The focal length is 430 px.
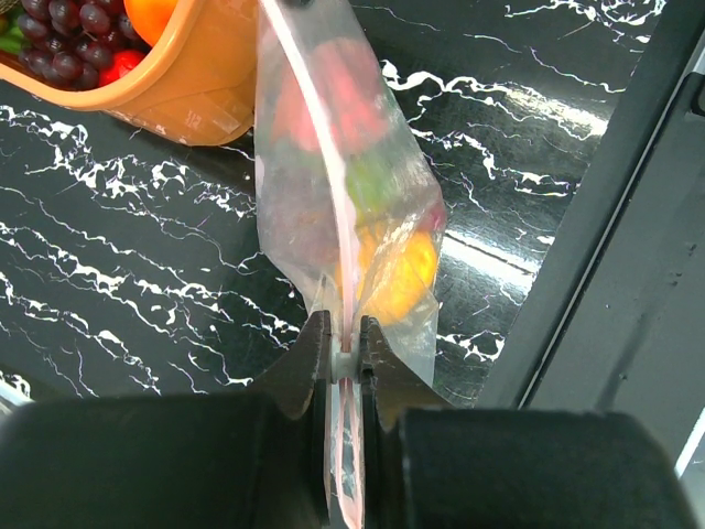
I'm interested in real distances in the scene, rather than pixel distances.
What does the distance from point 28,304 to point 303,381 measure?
0.530 m

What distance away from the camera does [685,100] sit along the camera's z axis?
14.01 inches

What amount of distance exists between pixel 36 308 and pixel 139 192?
0.586 feet

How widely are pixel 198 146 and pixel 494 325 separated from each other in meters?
0.342

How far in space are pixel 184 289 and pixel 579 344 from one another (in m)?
0.378

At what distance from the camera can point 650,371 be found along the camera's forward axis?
353mm

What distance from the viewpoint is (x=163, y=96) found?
30.2 centimetres

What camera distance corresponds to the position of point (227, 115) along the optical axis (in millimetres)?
379

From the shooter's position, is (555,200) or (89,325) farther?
(89,325)

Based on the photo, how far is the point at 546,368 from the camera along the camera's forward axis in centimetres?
37.1

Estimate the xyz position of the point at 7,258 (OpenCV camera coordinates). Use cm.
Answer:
(-39.6, -1.2, 48.5)

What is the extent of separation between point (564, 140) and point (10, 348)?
617mm

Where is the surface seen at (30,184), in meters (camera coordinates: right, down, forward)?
(-0.368, -0.095, 0.482)

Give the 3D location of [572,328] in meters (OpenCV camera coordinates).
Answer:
(0.188, 0.052, 0.368)

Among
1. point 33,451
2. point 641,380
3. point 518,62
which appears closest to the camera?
point 33,451

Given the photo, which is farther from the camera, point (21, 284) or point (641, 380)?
point (21, 284)

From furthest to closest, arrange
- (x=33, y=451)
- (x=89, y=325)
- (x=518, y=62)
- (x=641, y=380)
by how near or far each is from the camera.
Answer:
(x=89, y=325) > (x=518, y=62) > (x=641, y=380) > (x=33, y=451)

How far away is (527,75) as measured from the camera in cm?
38.3

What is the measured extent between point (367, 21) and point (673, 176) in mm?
307

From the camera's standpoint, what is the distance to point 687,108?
1.166 ft

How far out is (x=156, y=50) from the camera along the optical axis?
0.262 m

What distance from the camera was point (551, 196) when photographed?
14.79 inches

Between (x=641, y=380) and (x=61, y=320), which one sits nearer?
(x=641, y=380)
